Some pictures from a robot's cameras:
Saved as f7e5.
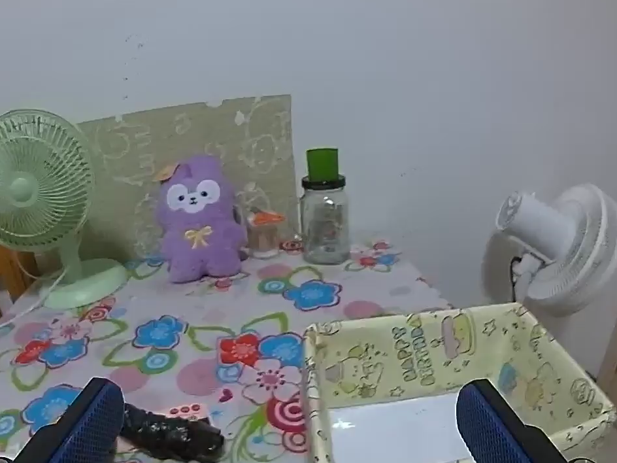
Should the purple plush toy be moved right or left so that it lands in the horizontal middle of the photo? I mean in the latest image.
right

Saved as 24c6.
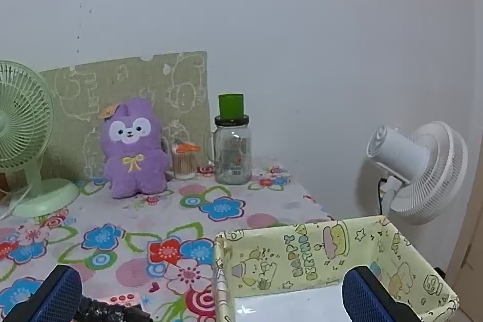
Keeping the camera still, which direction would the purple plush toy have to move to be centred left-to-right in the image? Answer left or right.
right

